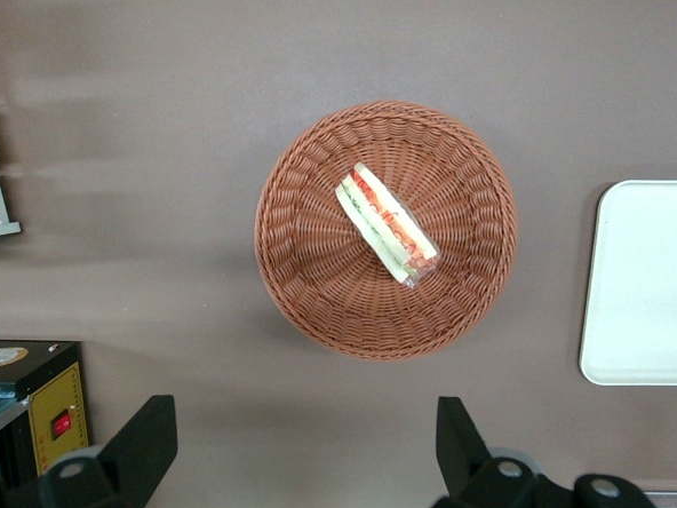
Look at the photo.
In this image, is the sandwich at column 388, row 223 over 20 centimeters away from the camera?
(1) Yes
(2) No
1
Between the sandwich at column 388, row 223 and the reddish-brown wicker basket at column 307, row 302, how far is it?
(1) 10.2 centimeters
(2) 22.6 centimeters
(3) 15.2 centimeters
3
I'm trying to figure out if the cream tray at column 648, row 280 or pixel column 1, row 418 is closer to the camera. Which?
(1) pixel column 1, row 418
(2) the cream tray at column 648, row 280
1
how far away is the reddish-brown wicker basket at column 307, row 302 from the camera in this shot
(1) 25.1 centimeters
(2) 53.8 centimeters
2
Depth reading at pixel column 659, row 266?
(1) 18.5 centimeters
(2) 54.9 centimeters
(3) 31.8 centimeters
2
Determine the distance from pixel column 659, row 266 to the cream tray at column 648, row 280. Answer in cm.
2.2 centimeters.
From where this photo was taken, how far away is pixel column 350, row 2?
(1) 50.2 centimeters
(2) 93.1 centimeters
(3) 172.8 centimeters
1
